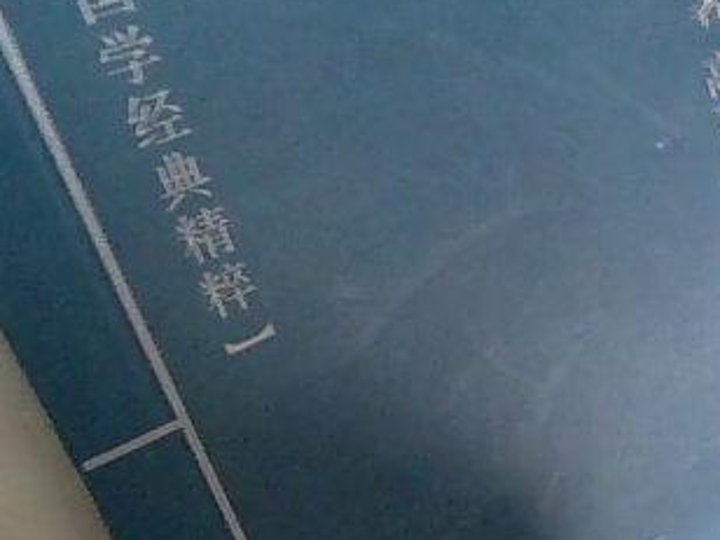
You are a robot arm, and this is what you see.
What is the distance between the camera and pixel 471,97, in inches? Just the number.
3.6
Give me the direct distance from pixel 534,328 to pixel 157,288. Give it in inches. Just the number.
1.5
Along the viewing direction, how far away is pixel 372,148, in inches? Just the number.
3.5
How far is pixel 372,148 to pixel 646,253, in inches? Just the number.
1.4
